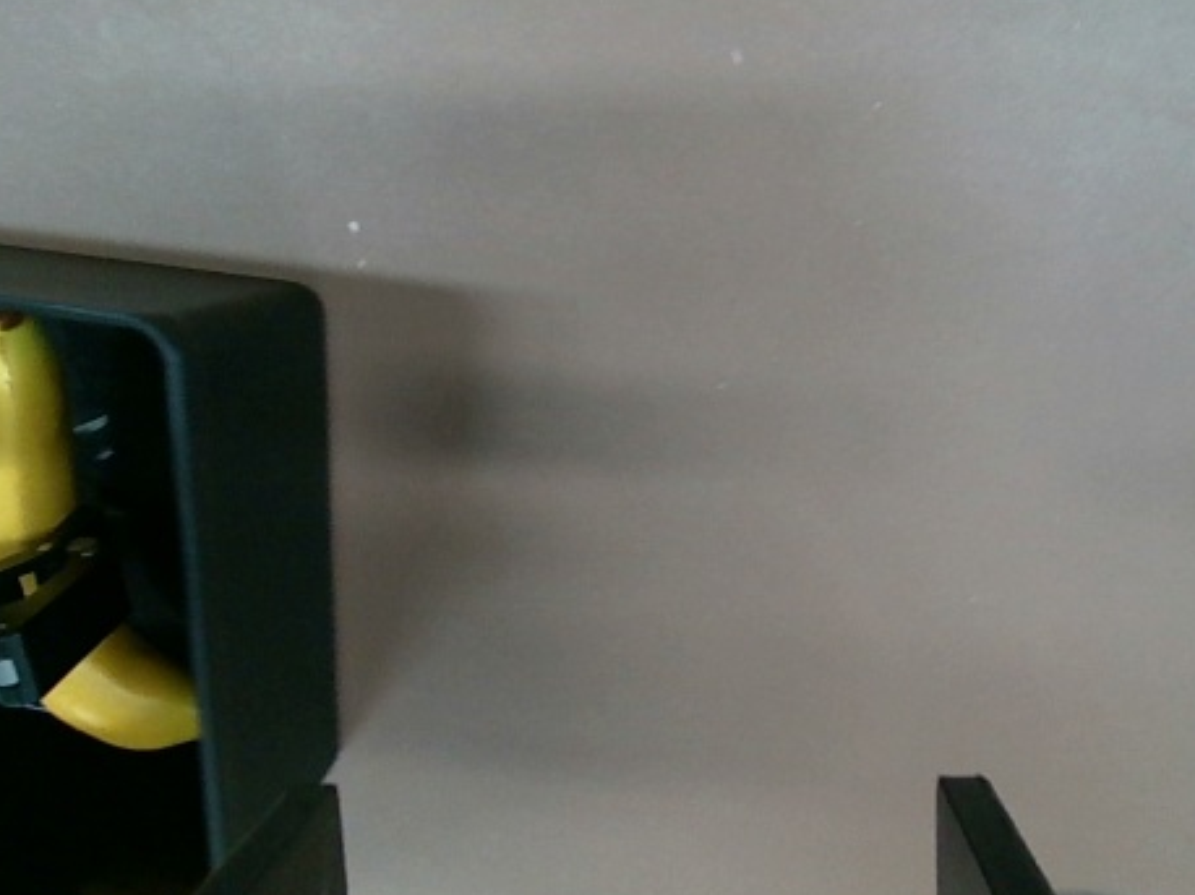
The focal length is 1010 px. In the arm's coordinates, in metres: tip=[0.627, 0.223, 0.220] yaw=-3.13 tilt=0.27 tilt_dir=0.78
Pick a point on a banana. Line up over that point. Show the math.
Banana: at (3, 421)
Going straight down, the gripper lands at: (787, 420)
Gap right in the picture ≈ -0.259 m
Gap up in the picture ≈ 0.010 m
Picture right, in the arm's axes = (cos(yaw), sin(yaw)) = (cos(-3.13), sin(-3.13)) = (-1.000, -0.012)
Picture up, in the arm's axes = (-sin(yaw), cos(yaw)) = (0.012, -1.000)
Move = gap right × picture right + gap up × picture up = -0.259 × (-1.000, -0.012) + 0.010 × (0.012, -1.000) = (0.259, -0.007) m
Goal = tip + move = (0.627, 0.223) + (0.259, -0.007) = (0.886, 0.216) m
Distance to move = √(0.259² + (-0.007)²) = 0.259 m
Lined up before the move (within 0.02 m)? 0.259 ≥ 0.02, so no
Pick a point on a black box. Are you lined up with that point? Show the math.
Black box: at (9, 812)
Going straight down, the gripper lands at: (787, 420)
Gap right in the picture ≈ -0.317 m
Gap up in the picture ≈ -0.167 m
Picture right, in the arm's axes = (cos(yaw), sin(yaw)) = (cos(-3.13), sin(-3.13)) = (-1.000, -0.012)
Picture up, in the arm's axes = (-sin(yaw), cos(yaw)) = (0.012, -1.000)
Move = gap right × picture right + gap up × picture up = -0.317 × (-1.000, -0.012) + (-0.167) × (0.012, -1.000) = (0.315, 0.171) m
Goal = tip + move = (0.627, 0.223) + (0.315, 0.171) = (0.942, 0.394) m
Distance to move = √(0.315² + 0.171²) = 0.358 m
Lined up (within 0.02 m)? 0.358 ≥ 0.02, so no
